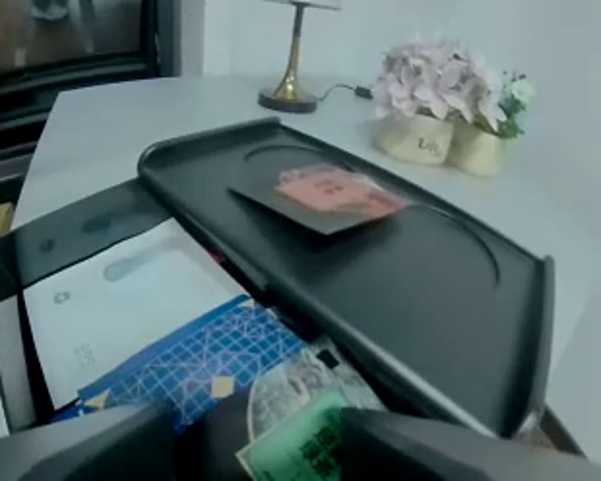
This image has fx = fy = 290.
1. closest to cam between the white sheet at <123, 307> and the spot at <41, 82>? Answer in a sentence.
Between the white sheet at <123, 307> and the spot at <41, 82>, the one that comes first in depth is the white sheet at <123, 307>.
